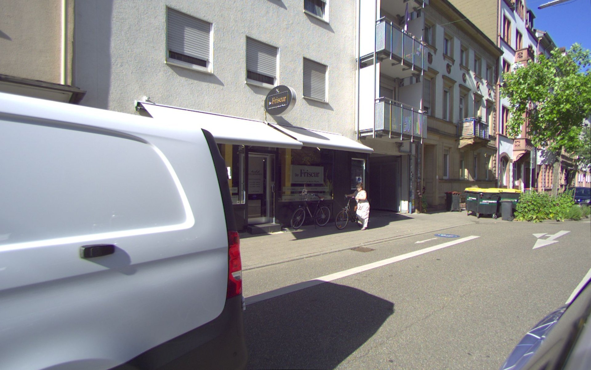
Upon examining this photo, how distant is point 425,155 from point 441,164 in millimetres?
965

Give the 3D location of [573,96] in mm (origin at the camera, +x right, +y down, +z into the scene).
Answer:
(12027, -3467, 13018)

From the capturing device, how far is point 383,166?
15.8m

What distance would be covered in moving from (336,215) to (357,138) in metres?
3.72

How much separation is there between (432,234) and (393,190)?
6.04 metres

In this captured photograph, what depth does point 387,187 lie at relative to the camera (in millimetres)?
15672

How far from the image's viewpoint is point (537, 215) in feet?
43.9

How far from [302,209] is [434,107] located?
35.9 feet

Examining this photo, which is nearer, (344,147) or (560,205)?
(344,147)

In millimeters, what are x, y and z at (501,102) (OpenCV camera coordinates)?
(15804, -5726, 23000)

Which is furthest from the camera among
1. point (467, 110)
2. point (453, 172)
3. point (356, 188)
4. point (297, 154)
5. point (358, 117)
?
point (467, 110)

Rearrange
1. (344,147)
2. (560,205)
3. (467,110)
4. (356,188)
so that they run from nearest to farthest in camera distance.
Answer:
(344,147) → (356,188) → (560,205) → (467,110)

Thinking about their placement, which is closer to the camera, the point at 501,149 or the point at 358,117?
the point at 358,117

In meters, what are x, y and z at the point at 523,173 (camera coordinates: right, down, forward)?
(20.75, -0.73, 27.29)

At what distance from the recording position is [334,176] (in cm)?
1122

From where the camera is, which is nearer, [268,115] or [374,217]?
[268,115]

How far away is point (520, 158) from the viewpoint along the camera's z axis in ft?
88.8

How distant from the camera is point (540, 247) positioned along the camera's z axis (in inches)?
291

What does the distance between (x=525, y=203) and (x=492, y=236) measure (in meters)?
6.47

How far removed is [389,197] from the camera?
1549 centimetres

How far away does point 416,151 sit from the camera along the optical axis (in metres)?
15.1

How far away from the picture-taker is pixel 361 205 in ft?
33.3

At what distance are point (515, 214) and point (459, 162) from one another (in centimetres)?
522
